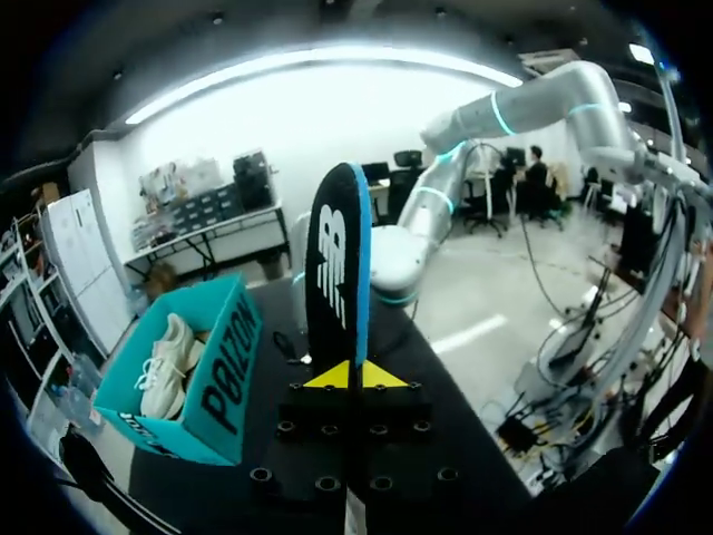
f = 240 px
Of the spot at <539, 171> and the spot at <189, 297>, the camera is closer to the spot at <189, 297>.
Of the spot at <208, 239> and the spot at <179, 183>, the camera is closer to the spot at <179, 183>.
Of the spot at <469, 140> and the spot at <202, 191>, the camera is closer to the spot at <469, 140>.
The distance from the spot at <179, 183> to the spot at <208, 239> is 0.87 meters.
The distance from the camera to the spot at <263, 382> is 0.42 meters.
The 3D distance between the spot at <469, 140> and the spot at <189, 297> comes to 0.81 meters.
